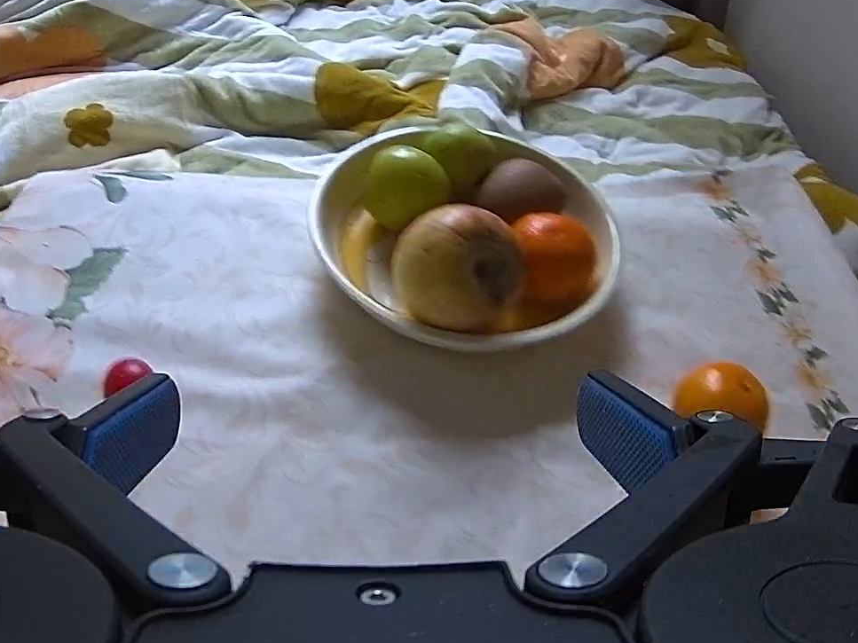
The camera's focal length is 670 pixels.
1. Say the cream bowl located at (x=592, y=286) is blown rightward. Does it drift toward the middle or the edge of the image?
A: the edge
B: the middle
A
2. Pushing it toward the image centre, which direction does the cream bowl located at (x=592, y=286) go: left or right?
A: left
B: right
A
